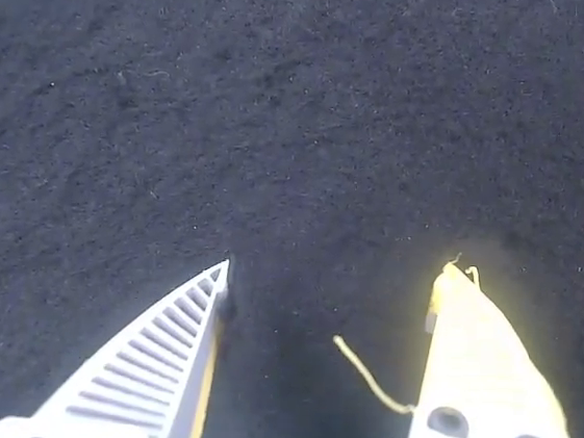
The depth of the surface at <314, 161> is 194 millimeters.
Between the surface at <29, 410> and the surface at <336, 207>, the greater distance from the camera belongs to the surface at <336, 207>.
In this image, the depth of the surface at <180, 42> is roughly 193 millimeters.
